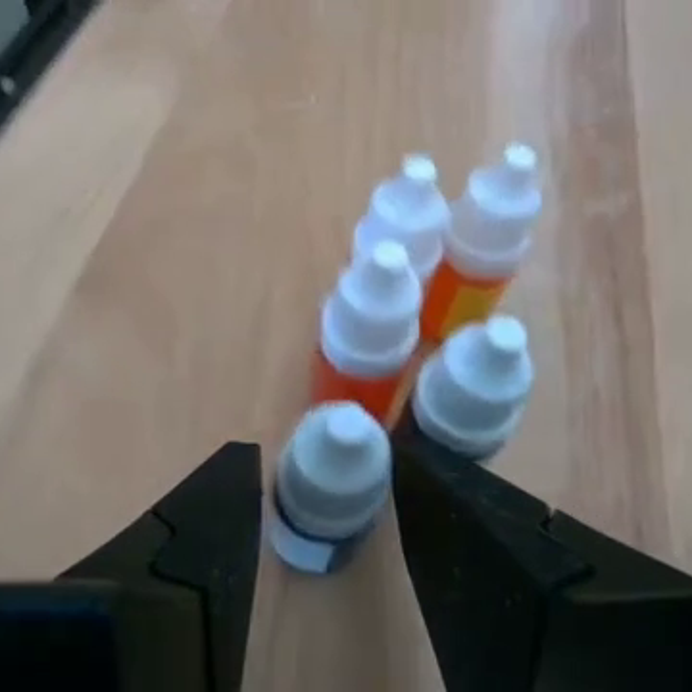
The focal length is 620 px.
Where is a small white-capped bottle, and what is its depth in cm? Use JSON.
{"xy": [335, 464], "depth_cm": 8.9}
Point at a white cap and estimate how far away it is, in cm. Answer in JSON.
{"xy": [468, 402], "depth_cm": 9.9}
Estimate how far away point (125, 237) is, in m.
0.162
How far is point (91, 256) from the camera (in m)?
0.159
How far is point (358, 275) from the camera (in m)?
0.104
